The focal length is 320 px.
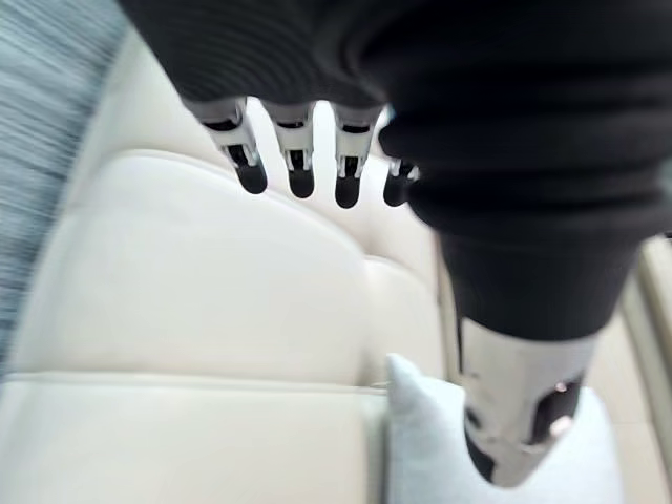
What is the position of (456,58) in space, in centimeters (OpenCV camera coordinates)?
(1.6, -2.9, 4.5)

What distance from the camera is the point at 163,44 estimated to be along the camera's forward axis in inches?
2.43

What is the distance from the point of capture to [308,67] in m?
0.063

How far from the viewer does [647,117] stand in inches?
1.69

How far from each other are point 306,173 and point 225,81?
93 mm

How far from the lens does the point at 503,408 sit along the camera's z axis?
0.237 ft

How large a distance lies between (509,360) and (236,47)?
0.267 ft

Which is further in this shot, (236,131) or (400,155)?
(236,131)

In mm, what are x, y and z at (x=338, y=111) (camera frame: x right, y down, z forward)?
(-2, -49, 104)

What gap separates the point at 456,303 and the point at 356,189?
14.0 centimetres

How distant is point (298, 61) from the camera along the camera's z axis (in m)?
0.062

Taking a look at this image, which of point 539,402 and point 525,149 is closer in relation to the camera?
point 525,149

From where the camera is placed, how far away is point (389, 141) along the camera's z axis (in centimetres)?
5.8

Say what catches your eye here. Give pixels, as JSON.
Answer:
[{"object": "grey cushion", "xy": [431, 447]}]

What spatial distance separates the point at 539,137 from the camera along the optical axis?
0.045 m

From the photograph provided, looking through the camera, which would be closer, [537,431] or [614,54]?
[614,54]

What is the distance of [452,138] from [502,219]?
0.61 inches

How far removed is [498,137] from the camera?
4.7cm
